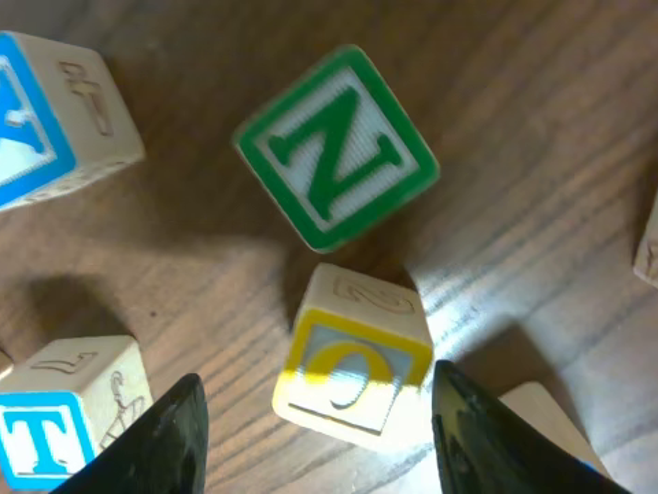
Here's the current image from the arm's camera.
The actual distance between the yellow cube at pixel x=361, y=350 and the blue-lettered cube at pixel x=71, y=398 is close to 7.4 centimetres.
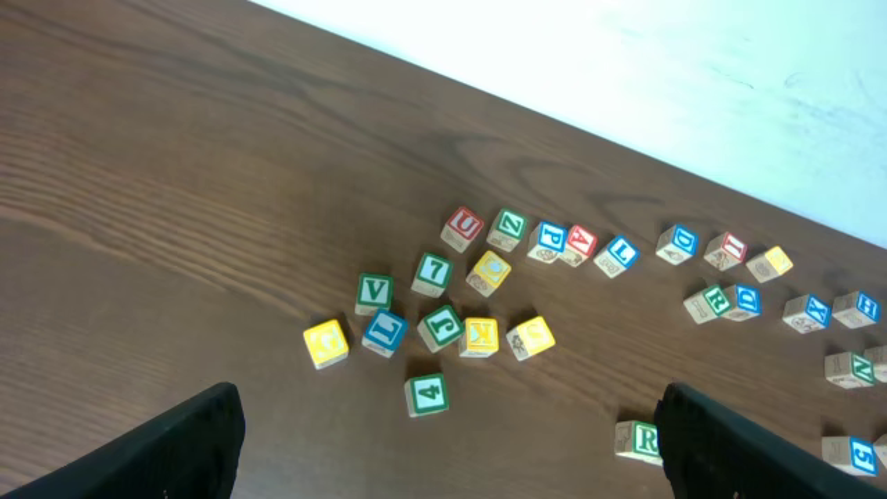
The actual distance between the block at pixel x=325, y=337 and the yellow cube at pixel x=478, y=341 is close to 13.6 centimetres.
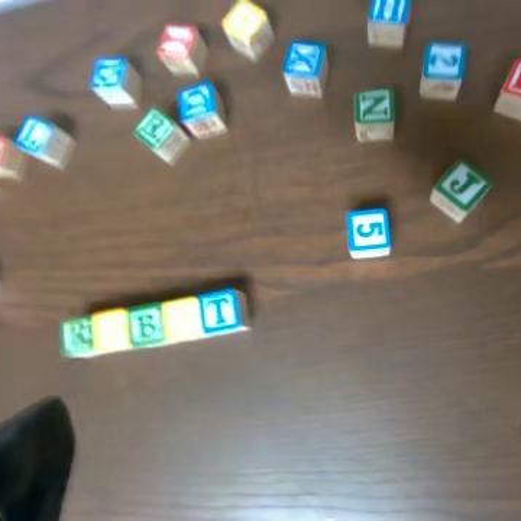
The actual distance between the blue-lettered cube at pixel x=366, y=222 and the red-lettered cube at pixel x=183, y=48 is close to 22.5 centimetres.
